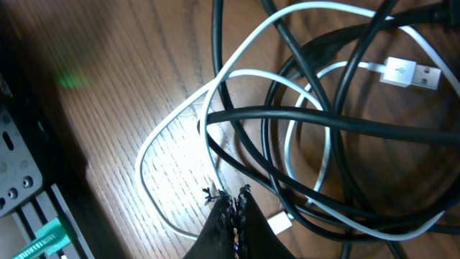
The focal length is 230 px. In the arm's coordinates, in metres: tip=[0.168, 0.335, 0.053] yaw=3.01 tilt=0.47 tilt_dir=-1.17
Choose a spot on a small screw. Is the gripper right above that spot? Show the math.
Small screw: pixel (27, 183)
Where the gripper would land: (250, 180)
Offset right in the picture ~ -0.161 m
Offset up in the picture ~ -0.008 m
Picture right, in the arm's axes = (cos(yaw), sin(yaw)) = (cos(3.01), sin(3.01)) = (-0.991, 0.131)
Picture up, in the arm's axes = (-sin(yaw), cos(yaw)) = (-0.131, -0.991)
Move = offset right * picture right + offset up * picture up = -0.161 * (-0.991, 0.131) + (-0.008) * (-0.131, -0.991) = (0.161, -0.013) m
Target = tip + move = (0.168, 0.335) + (0.161, -0.013) = (0.329, 0.322) m
Distance to move = sqrt(0.161**2 + (-0.013)**2) = 0.162 m
Lined up (within 0.02 m)? 0.162 >= 0.02, so no
